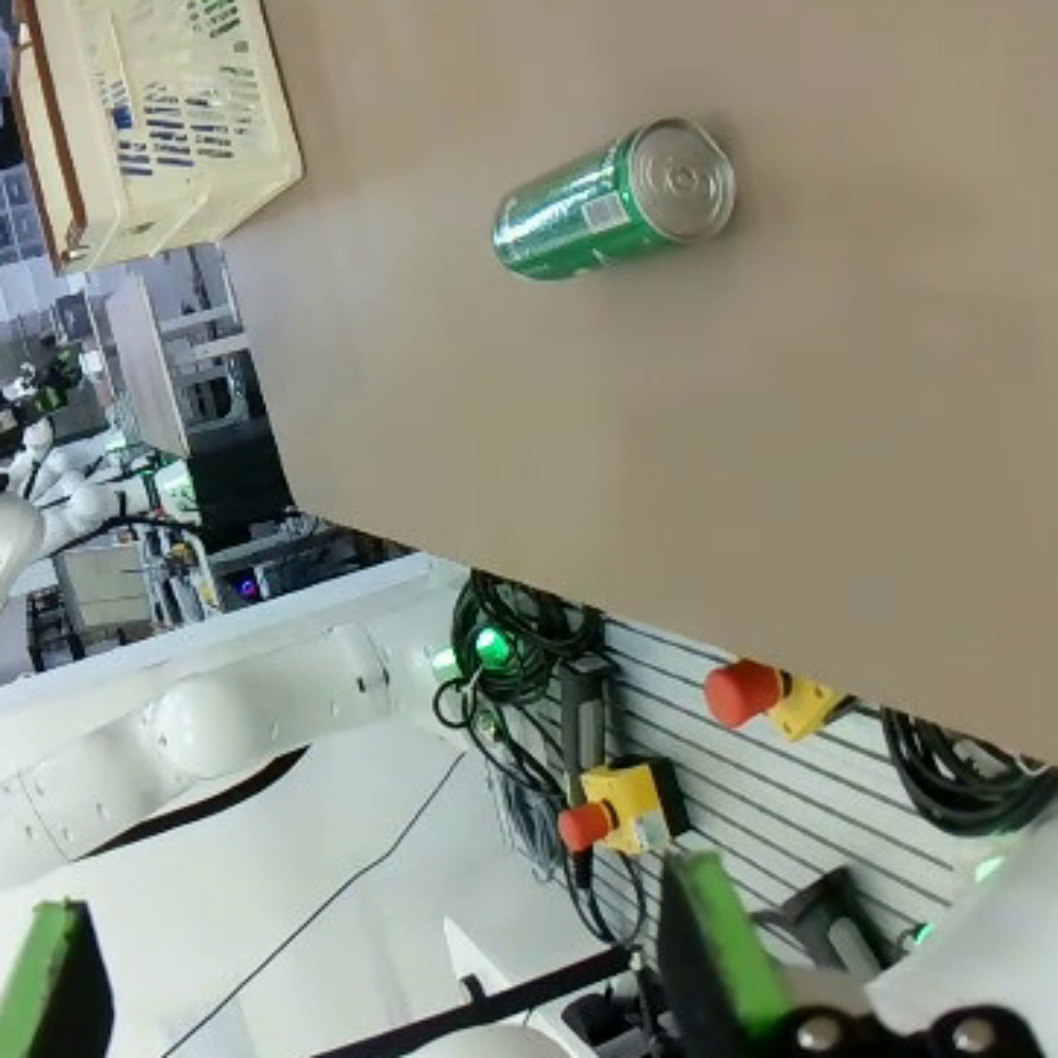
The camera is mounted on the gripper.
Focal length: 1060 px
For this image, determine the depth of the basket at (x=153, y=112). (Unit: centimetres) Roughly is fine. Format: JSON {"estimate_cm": 83}
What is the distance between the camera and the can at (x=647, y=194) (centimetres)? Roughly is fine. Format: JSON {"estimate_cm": 39}
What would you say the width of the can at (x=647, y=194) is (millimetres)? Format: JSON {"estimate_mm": 46}
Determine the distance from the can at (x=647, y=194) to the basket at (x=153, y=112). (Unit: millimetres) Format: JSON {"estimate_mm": 578}
